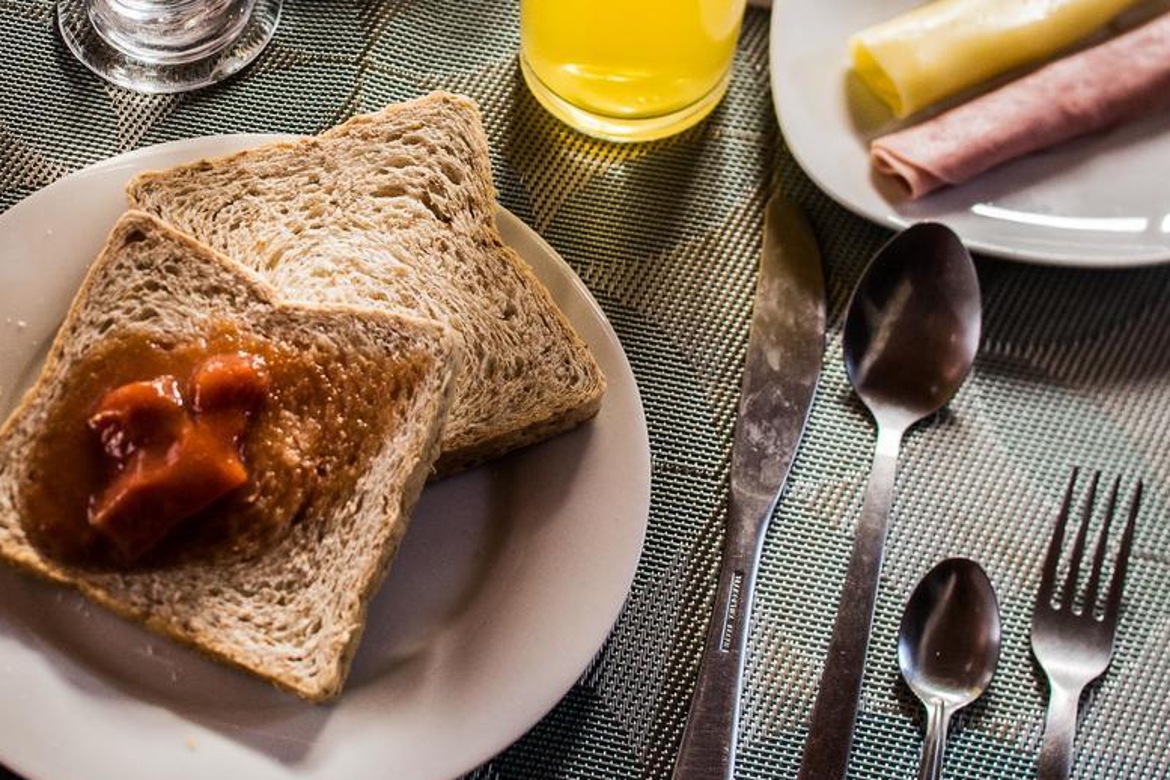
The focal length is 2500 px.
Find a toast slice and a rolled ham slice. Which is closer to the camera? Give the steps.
Toast slice: pixel (313, 541), depth ~ 58.9 cm
Rolled ham slice: pixel (1066, 100), depth ~ 66.6 cm
Depths: 58.9 < 66.6
Answer: toast slice
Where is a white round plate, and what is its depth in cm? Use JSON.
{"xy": [169, 700], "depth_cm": 57.8}
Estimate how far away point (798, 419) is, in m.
0.635
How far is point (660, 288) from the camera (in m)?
0.662
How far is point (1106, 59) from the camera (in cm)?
67.5
